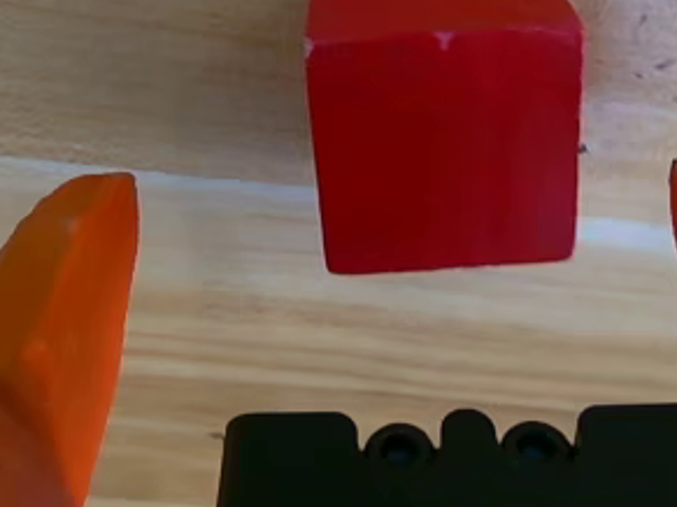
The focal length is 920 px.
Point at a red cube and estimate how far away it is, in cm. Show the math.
Location: (447, 61)
Edges: (311, 123), (581, 104)
Size in pixels = sqrt((581 - 311)^2 + (123 - 104)^2) = 271 px
Actual size: about 3.9 cm
Depth = focal length * actual size / size in pixels = 920 * 3.9 / 271 = 13.2 cm
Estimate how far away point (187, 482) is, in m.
0.221
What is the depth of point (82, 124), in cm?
17.9
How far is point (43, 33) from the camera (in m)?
0.171
